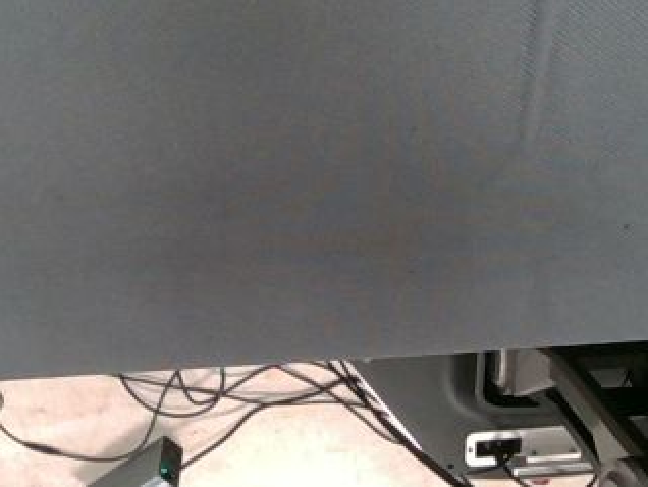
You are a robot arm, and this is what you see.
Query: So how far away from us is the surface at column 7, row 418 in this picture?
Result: It's about 54.2 inches away.
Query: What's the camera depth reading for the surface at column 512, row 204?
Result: The surface at column 512, row 204 sits about 8.8 inches away.
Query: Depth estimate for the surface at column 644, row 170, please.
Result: 8.7 inches.
